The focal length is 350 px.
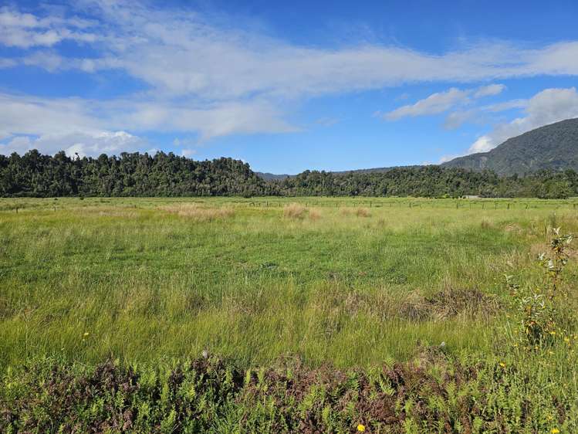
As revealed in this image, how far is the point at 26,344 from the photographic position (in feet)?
12.6

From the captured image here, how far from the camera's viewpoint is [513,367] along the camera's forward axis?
3578 millimetres

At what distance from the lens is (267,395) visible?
3.01 metres

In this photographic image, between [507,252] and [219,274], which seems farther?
[507,252]

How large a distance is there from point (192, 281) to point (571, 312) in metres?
6.93

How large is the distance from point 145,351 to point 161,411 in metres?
1.15

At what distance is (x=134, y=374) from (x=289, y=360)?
155 centimetres

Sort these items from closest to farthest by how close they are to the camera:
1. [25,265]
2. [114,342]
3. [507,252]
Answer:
[114,342] → [25,265] → [507,252]

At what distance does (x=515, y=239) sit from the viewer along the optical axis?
50.2 ft

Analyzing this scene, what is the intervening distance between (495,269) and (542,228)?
10.5 m

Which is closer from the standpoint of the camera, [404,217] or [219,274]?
[219,274]

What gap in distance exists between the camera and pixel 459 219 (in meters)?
23.6

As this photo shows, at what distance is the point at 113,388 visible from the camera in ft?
9.63

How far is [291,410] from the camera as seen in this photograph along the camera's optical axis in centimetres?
291

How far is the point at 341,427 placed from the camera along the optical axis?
269cm

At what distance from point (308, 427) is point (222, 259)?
28.0 ft

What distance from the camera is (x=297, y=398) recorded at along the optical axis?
2.99 meters

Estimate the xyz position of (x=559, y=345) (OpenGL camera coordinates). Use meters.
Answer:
(3.06, -1.46, -3.96)

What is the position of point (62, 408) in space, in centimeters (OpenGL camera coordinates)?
(-178, -151, -274)

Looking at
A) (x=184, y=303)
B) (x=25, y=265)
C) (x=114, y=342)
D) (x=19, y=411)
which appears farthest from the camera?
(x=25, y=265)

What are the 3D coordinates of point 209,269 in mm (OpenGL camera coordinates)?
(-2167, -1420, -9516)

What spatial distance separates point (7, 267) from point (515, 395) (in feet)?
36.9

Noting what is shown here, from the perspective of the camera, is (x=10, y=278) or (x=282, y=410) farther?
(x=10, y=278)
